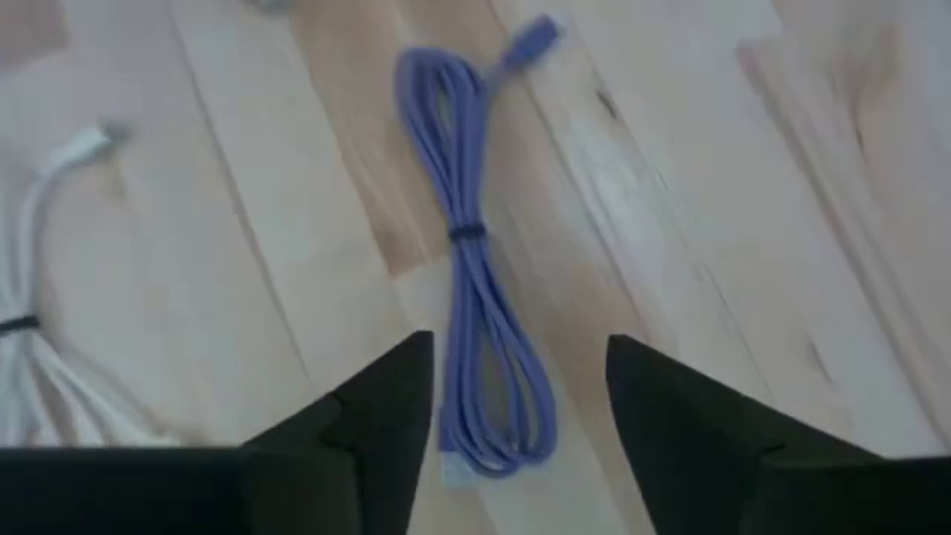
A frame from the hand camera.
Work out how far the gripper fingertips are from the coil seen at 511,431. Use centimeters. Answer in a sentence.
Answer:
I estimate 7.3 centimeters.
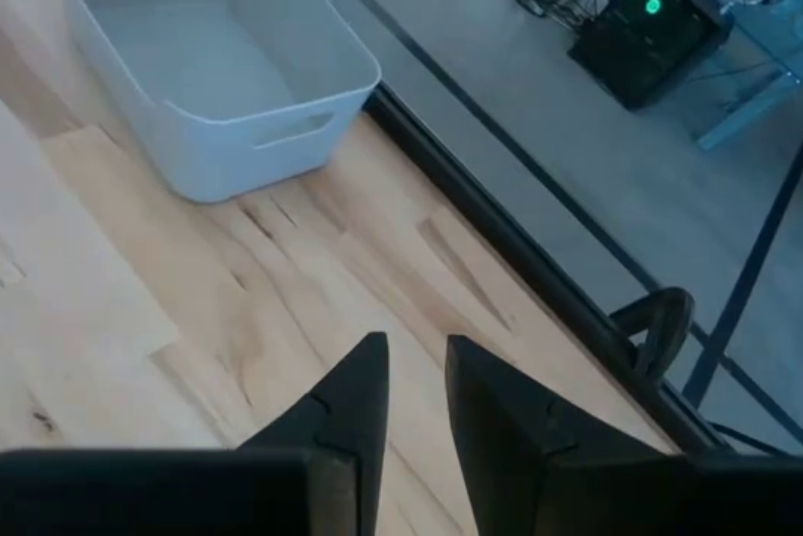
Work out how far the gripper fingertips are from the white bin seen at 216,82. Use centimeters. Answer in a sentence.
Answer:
I estimate 33.1 centimeters.
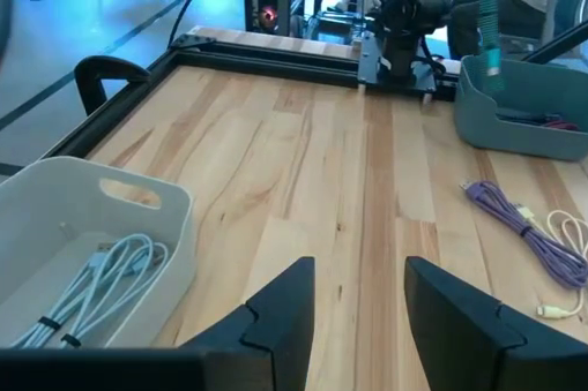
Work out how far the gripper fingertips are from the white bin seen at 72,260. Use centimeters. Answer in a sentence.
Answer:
I estimate 32.0 centimeters.
